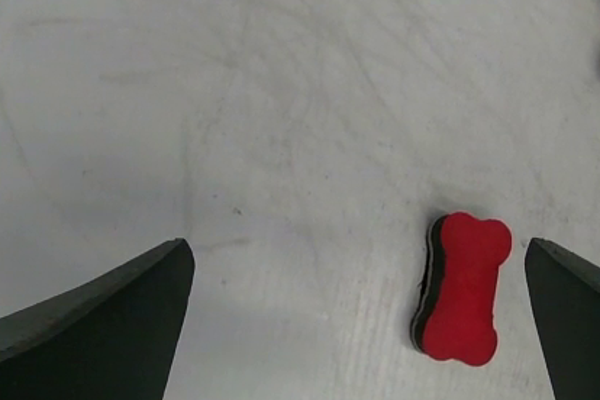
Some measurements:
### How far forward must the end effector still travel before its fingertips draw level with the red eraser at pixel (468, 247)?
0.072 m

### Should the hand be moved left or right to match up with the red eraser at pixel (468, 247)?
right

